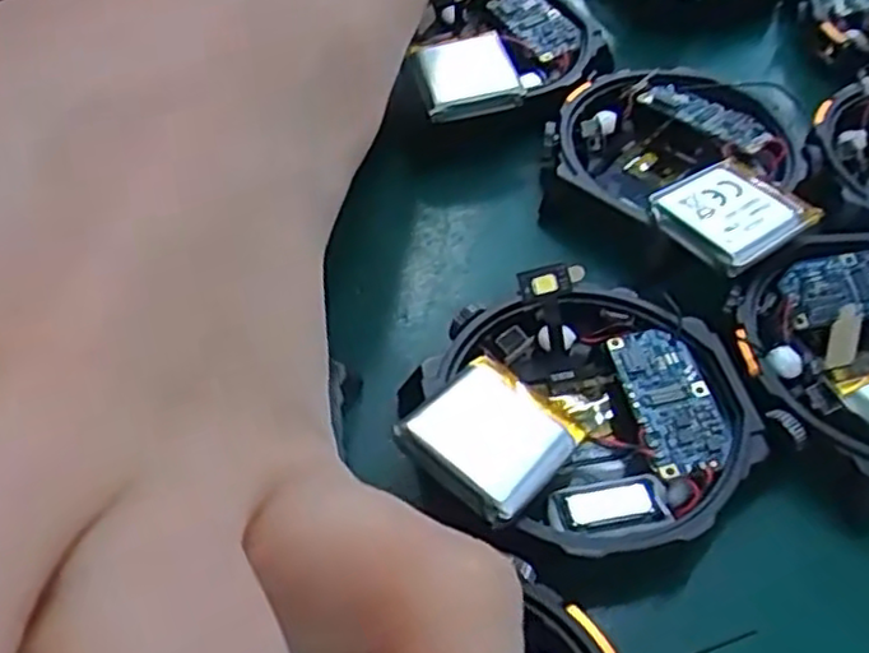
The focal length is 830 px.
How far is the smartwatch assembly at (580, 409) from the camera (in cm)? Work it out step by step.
Endpoints: (458, 315), (716, 518)
Real size ~ 5.1 cm
Size in pixels = sqrt((716 - 458)**2 + (518 - 315)**2) = 328 px
Depth = focal length * real size / size in pixels = 830 * 5.1 / 328 = 12.9 cm
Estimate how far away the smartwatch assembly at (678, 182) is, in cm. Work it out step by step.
Endpoints: (540, 211), (821, 211)
Real size ~ 5.6 cm
Size in pixels = 821 - 540 = 281 px
Depth = focal length * real size / size in pixels = 830 * 5.6 / 281 = 16.5 cm
